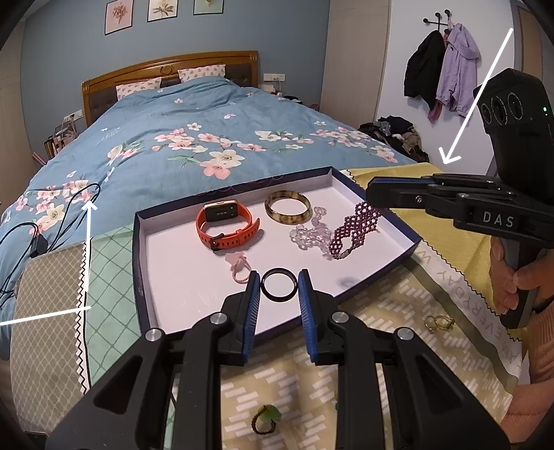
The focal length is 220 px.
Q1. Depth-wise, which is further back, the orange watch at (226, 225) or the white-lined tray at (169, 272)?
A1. the orange watch

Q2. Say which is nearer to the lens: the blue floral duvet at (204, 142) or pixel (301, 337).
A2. pixel (301, 337)

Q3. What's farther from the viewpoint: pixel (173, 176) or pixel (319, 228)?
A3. pixel (173, 176)

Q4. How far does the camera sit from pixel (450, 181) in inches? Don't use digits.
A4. five inches

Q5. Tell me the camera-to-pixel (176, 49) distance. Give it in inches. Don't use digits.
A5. fifty-five inches

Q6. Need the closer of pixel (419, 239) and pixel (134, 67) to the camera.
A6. pixel (419, 239)

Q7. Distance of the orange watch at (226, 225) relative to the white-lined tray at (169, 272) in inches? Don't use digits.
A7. four inches

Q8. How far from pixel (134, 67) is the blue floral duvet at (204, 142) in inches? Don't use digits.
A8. sixty-nine inches

